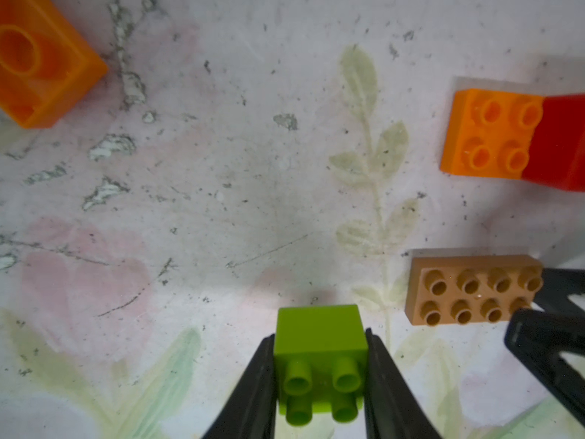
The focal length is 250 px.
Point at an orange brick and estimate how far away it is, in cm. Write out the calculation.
Location: (494, 120)
Opposite edges: (447, 129), (531, 139)
Size in pixels = sqrt((531 - 447)**2 + (139 - 129)**2) = 85 px
Actual size ~ 3.3 cm
Distance = focal length * actual size / size in pixels = 250 * 3.3 / 85 = 9.7 cm
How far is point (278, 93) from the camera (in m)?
0.098
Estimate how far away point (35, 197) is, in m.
0.101
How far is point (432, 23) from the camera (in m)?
0.096
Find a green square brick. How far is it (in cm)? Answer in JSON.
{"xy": [321, 342], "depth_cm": 8.4}
